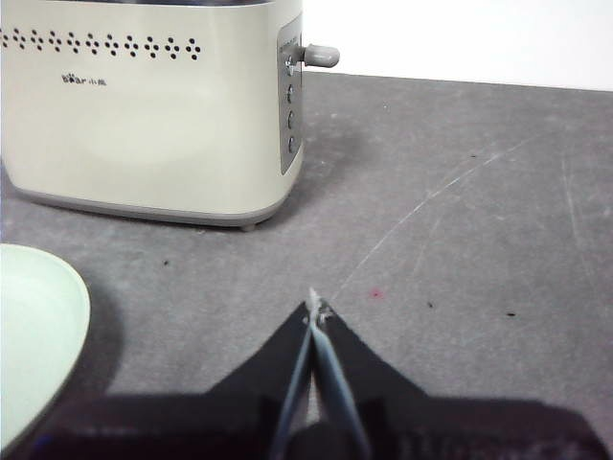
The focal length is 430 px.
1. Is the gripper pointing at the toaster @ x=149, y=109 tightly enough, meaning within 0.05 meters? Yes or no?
no
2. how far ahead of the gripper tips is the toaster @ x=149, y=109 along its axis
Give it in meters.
Roughly 0.189 meters.
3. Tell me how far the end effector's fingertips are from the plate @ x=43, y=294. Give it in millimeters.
Around 218 millimeters, I'd say.
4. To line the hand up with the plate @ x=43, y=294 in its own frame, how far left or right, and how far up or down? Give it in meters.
Go 0.169 meters to the left and 0.064 meters down.
